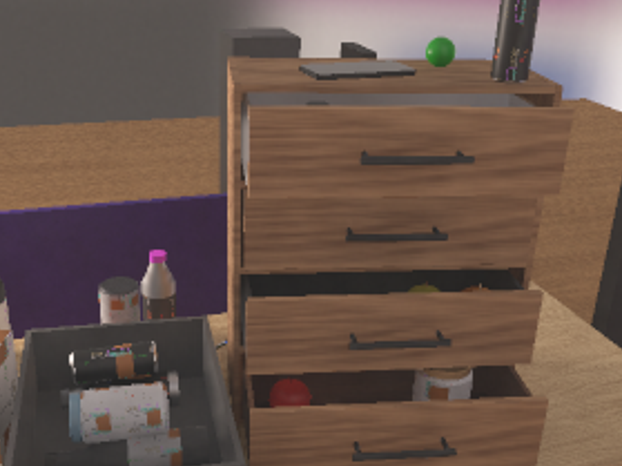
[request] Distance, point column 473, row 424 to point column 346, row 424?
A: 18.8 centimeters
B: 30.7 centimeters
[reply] A: 18.8 centimeters
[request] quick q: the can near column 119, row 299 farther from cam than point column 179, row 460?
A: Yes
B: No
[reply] A: Yes
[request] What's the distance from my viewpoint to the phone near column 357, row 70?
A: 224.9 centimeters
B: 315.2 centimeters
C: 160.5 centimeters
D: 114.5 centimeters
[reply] D: 114.5 centimeters
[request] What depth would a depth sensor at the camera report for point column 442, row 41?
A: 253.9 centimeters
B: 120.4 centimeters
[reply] B: 120.4 centimeters
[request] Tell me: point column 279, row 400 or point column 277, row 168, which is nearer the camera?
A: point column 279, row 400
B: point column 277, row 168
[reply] B: point column 277, row 168
